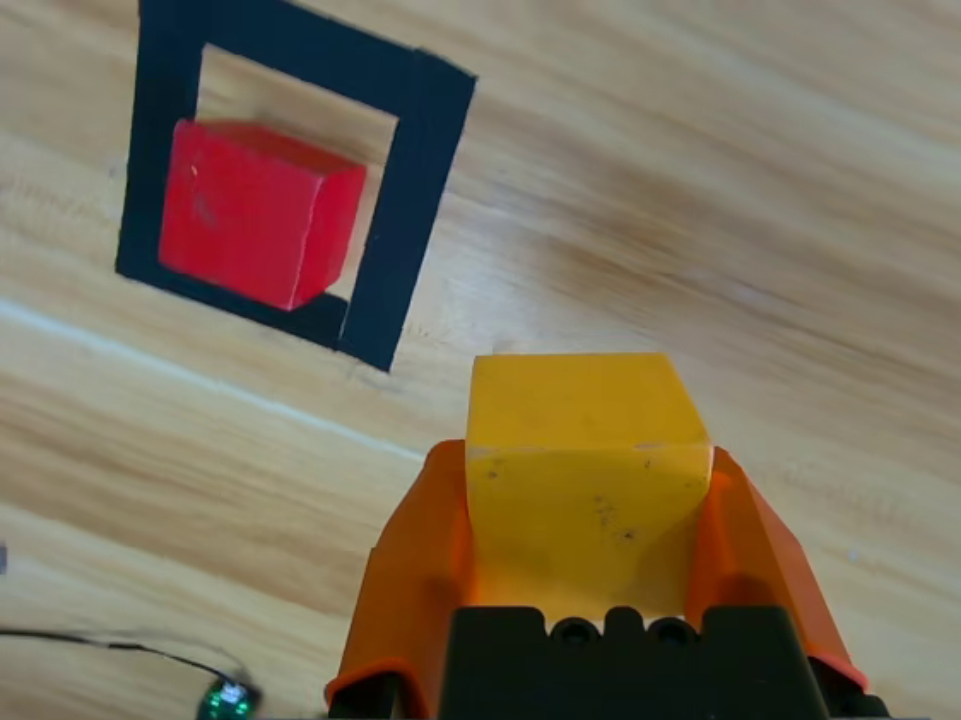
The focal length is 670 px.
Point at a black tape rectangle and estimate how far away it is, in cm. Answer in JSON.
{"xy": [409, 206], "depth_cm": 21.7}
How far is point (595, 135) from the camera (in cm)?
20.4
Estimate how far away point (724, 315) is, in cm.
22.4
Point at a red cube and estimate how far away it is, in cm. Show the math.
Location: (257, 212)
Edge pixels: (167, 188), (349, 240)
Apparent size = √((349 − 167)² + (240 − 188)²) = 189 px
Real size ≈ 5.3 cm
Distance = focal length × real size ÷ apparent size = 670 × 5.3 ÷ 189 = 18.8 cm
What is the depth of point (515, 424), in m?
0.117
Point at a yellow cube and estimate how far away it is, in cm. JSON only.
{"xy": [587, 462], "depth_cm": 11.4}
